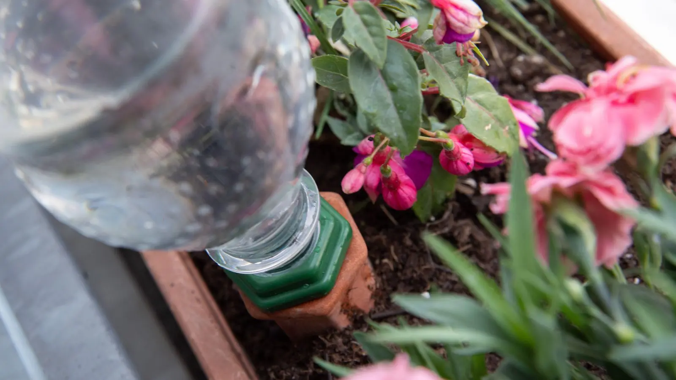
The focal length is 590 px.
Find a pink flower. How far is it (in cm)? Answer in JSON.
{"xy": [590, 196], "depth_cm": 15.8}
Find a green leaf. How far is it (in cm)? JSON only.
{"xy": [389, 94], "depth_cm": 21.1}
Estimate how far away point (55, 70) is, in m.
0.214
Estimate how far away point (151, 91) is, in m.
0.161
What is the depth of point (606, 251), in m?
0.158
